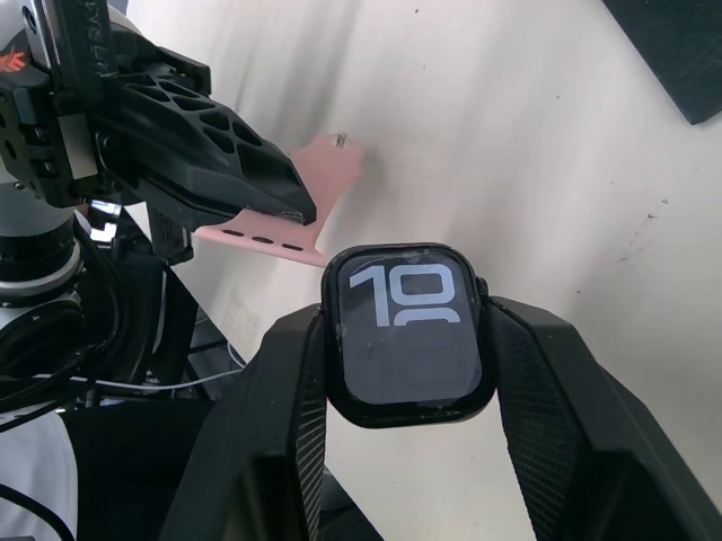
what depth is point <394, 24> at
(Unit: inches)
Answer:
about 8.5 in
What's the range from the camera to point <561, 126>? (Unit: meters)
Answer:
about 0.149 m
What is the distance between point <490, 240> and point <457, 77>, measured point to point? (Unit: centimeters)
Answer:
about 7.1 cm
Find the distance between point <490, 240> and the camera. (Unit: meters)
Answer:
about 0.166 m
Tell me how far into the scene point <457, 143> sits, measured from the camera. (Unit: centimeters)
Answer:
about 18.1 cm
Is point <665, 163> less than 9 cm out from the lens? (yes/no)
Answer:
no
